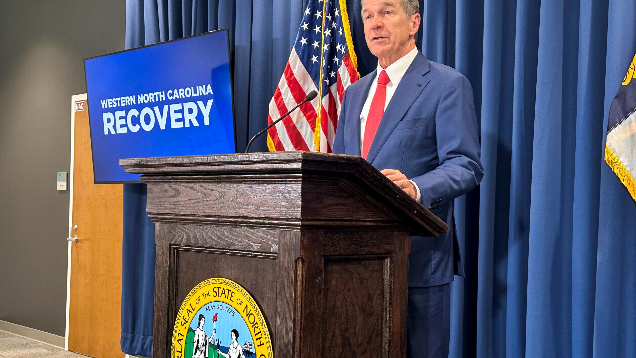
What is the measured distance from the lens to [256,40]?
10.2 feet

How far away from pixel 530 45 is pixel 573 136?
392 mm

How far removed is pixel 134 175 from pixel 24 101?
2502 mm

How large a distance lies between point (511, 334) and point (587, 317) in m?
0.29

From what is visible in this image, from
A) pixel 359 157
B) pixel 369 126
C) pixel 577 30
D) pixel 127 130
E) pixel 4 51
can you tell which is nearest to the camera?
pixel 359 157

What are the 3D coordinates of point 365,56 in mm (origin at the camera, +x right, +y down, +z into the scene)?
(235, -603, 2666)

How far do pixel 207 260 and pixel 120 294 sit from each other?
3.35 metres

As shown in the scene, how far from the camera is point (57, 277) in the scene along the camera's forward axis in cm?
466

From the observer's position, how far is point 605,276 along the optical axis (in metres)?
1.82

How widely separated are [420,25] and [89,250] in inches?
125

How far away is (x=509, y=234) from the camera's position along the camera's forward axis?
2.08 meters

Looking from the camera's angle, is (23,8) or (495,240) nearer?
(495,240)

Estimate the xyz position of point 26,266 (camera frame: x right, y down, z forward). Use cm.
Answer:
(-267, 80, 497)

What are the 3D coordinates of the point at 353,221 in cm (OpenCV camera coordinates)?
(7, 8, 100)

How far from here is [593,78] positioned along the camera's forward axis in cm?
194

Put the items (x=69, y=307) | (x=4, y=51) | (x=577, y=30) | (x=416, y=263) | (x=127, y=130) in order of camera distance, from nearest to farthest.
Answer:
1. (x=416, y=263)
2. (x=577, y=30)
3. (x=127, y=130)
4. (x=69, y=307)
5. (x=4, y=51)

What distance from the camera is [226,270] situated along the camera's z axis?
3.34ft

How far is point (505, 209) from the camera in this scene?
84.7 inches

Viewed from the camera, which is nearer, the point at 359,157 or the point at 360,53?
the point at 359,157

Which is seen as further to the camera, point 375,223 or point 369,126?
point 369,126

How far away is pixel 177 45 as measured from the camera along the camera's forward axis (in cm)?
312

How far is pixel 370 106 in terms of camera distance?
1705 mm

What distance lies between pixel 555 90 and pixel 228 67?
1658 millimetres
